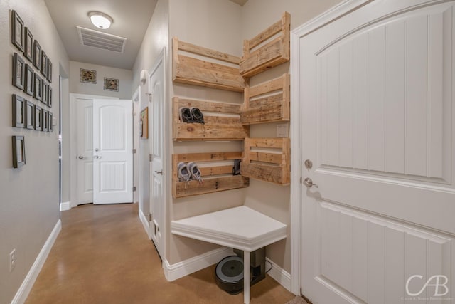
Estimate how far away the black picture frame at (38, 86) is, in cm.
193.5
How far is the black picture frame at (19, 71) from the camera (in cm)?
149.6
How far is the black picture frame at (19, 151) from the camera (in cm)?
149.0
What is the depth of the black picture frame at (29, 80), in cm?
169.9
